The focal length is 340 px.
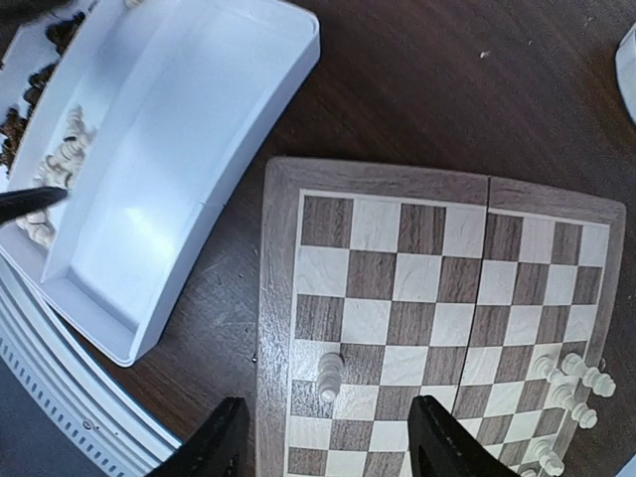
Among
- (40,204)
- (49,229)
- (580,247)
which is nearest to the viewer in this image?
(40,204)

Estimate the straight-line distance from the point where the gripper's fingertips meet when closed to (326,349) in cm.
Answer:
12.0

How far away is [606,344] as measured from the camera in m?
0.232

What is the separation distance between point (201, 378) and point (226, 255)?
10.3 cm

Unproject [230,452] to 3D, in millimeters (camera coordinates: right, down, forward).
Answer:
(-25, 58, 75)

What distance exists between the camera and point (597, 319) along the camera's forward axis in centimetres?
20.7

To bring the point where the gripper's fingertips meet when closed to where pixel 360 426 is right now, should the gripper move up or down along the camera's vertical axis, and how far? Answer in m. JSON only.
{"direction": "down", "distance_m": 0.082}

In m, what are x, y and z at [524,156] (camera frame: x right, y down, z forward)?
(0.155, -0.061, 0.223)

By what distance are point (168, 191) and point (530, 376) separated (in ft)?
1.004

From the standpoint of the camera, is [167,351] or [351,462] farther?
[167,351]

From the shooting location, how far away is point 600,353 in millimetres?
209

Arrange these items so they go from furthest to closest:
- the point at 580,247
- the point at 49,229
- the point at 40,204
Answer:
the point at 49,229 > the point at 580,247 > the point at 40,204

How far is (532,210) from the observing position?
0.658 feet

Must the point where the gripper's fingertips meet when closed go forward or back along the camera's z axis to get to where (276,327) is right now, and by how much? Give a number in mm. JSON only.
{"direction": "forward", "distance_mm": 119}

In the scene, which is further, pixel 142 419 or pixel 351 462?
pixel 142 419

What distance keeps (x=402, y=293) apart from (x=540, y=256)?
105 mm

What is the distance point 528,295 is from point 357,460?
17.6 cm

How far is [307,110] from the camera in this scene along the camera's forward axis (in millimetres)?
224

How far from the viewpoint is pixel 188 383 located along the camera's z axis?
9.49 inches

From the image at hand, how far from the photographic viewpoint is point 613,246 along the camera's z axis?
202 millimetres

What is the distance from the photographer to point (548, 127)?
0.723ft

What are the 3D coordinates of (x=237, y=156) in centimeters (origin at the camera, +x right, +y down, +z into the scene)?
(-5.1, -4.7, 19.3)

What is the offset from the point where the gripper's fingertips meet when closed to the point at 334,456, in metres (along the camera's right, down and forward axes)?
(0.007, 0.112, 0.126)

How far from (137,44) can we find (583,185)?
0.390 meters

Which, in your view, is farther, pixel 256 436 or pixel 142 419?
pixel 142 419

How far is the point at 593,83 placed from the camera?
0.215 metres

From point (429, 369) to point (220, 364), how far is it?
155 millimetres
